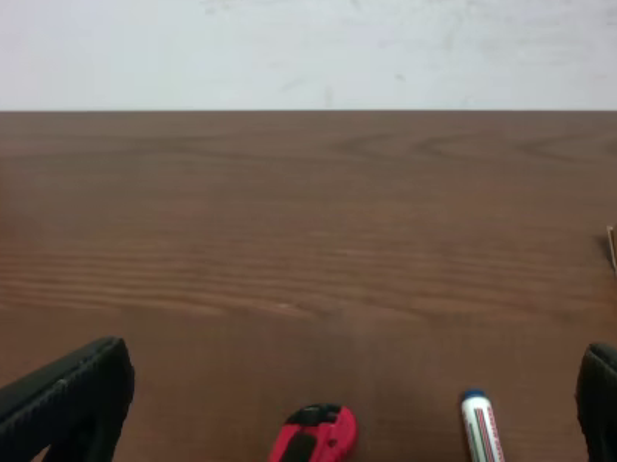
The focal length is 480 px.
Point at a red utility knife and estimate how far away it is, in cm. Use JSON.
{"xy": [319, 431], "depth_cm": 24.4}
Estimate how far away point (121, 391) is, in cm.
9.8
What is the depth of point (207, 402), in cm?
27.1
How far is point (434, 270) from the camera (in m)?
0.36
